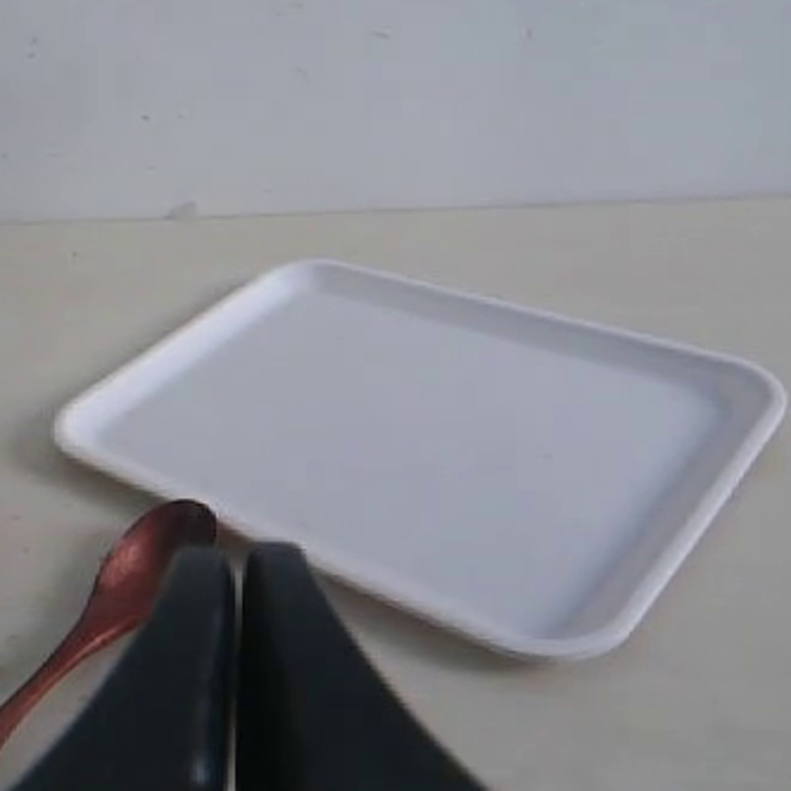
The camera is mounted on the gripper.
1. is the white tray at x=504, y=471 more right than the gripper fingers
Yes.
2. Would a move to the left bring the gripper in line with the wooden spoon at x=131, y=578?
Yes.
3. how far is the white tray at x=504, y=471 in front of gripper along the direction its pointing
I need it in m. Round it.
0.30
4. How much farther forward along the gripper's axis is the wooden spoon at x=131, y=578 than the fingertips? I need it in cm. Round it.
26
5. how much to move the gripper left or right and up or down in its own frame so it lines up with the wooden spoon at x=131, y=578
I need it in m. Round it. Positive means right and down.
-0.04, 0.17
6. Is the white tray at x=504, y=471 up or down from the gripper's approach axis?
down
